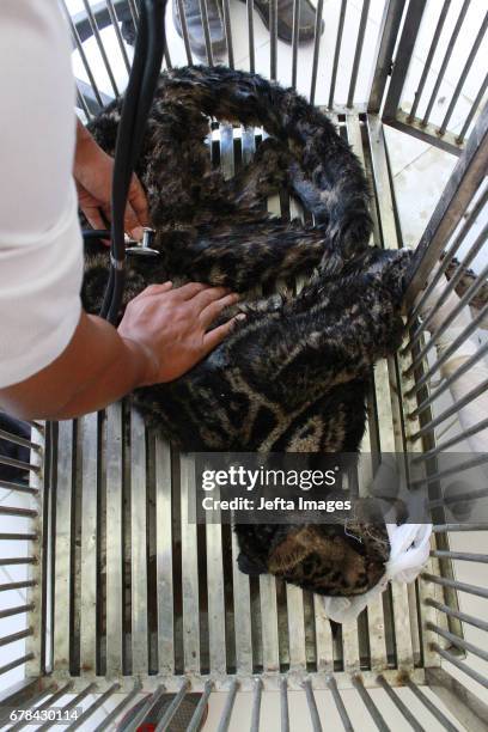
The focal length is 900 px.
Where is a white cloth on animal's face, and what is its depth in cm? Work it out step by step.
Position in the image: (395, 569)
Edge pixels: (333, 620), (431, 528)
Span in the image = √((431 - 333)² + (620 - 528)²) = 134 px
Actual span ≈ 23.0 cm
Depth = focal length · actual span / span in the image = 900 · 23.0 / 134 = 154.5 cm
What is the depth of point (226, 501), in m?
1.624
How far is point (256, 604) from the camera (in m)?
1.643
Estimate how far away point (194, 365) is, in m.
1.616
